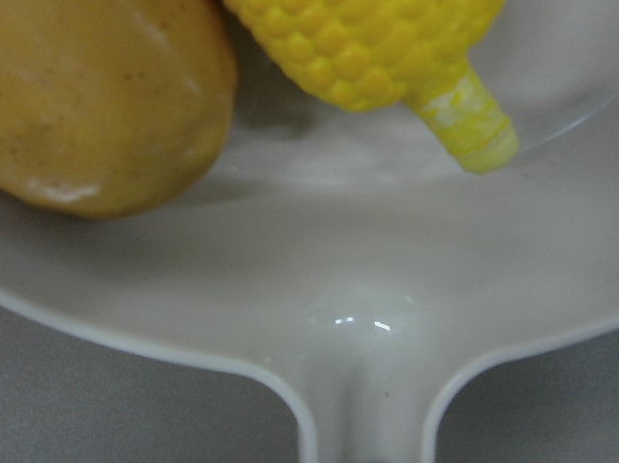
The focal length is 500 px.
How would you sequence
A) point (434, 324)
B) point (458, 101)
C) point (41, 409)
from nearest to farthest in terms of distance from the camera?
point (458, 101) → point (434, 324) → point (41, 409)

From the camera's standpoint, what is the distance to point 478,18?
10.4cm

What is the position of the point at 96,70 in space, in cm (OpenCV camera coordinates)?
(-4.4, -3.4, 10.5)

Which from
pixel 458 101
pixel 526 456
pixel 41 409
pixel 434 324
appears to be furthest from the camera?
pixel 526 456

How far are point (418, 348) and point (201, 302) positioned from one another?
0.197 ft

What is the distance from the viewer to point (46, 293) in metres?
0.11

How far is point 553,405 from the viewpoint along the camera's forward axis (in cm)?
22.2

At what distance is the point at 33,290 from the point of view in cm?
11.0

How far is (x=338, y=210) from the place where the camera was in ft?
0.50

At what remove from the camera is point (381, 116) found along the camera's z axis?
0.14 m

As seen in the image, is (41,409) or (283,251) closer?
(283,251)

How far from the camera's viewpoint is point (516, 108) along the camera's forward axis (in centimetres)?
15.2

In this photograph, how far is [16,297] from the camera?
4.19 inches

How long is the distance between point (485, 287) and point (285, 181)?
6.5 cm

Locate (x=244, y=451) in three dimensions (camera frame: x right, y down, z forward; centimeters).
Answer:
(-2.7, 9.2, 20.9)

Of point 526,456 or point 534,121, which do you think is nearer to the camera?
point 534,121

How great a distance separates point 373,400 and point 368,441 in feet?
0.03

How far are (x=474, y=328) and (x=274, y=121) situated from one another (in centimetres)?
7.9

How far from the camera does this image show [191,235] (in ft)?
0.47

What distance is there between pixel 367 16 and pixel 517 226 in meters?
0.08

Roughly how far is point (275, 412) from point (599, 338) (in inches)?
5.45

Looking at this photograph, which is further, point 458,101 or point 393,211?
point 393,211

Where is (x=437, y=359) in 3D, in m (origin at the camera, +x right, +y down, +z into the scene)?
(0.034, 0.034, 0.133)
